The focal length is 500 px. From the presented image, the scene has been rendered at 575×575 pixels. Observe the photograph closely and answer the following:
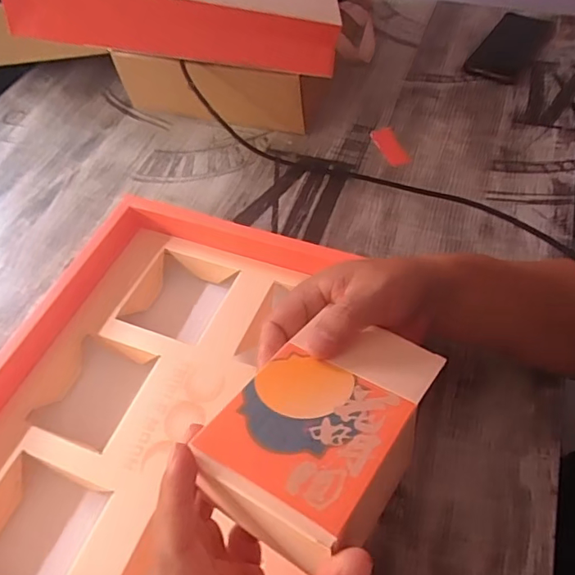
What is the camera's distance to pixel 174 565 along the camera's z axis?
0.757 feet

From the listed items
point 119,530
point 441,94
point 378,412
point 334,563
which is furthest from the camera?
point 441,94

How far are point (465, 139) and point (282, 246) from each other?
0.300m

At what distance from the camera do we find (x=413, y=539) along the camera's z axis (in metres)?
0.375

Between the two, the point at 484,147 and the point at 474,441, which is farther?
the point at 484,147

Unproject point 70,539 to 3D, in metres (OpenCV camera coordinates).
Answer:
(-0.163, 0.189, 0.401)

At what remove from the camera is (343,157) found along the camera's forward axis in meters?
0.600

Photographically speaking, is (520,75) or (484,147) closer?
(484,147)

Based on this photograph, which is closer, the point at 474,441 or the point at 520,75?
the point at 474,441

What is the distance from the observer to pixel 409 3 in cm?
76.7

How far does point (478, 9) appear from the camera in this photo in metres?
0.742

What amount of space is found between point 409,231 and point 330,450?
33.4 cm

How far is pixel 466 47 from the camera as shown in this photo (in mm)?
696

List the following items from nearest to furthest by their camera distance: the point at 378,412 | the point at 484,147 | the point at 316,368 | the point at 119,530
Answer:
the point at 378,412 → the point at 316,368 → the point at 119,530 → the point at 484,147

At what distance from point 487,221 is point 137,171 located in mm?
421

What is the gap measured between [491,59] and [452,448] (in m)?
0.554

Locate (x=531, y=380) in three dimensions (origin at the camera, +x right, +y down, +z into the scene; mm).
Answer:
(212, 81, 426)

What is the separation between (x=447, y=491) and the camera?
389mm

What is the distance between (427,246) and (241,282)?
0.199 m

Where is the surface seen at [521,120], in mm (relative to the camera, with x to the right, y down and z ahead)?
(299, -213, 609)

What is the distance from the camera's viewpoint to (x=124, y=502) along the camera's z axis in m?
0.382

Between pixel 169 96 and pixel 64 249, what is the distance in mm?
249

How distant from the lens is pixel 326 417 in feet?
0.860
